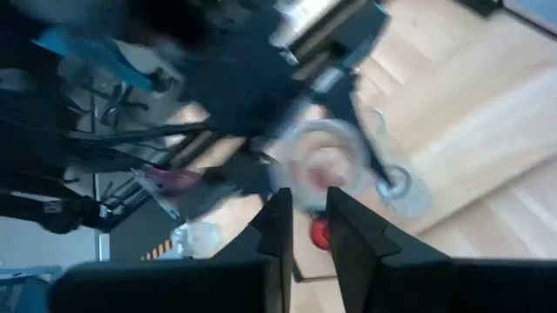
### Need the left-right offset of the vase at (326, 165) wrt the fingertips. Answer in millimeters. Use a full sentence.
With respect to the gripper tips, the lateral displacement of the vase at (326, 165) is 22 mm to the right.

